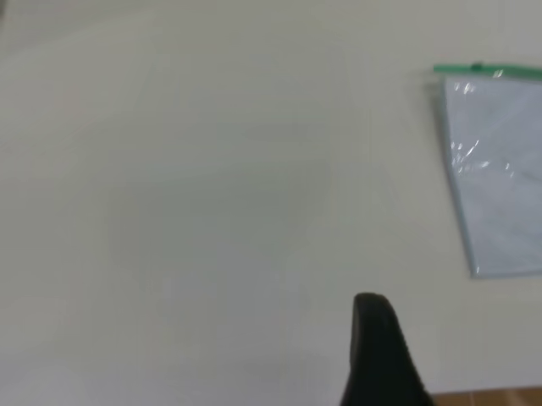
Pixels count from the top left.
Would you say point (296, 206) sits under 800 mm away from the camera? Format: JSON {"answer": true}
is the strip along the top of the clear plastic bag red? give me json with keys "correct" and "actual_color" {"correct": false, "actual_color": "green"}
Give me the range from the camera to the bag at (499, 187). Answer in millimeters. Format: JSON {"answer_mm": 535}
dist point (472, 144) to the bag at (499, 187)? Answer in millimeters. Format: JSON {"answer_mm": 54}
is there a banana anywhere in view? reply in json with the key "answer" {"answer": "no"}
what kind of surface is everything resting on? a plain, pale, slightly shiny surface
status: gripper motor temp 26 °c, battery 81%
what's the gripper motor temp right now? the gripper motor is at 26 °c.
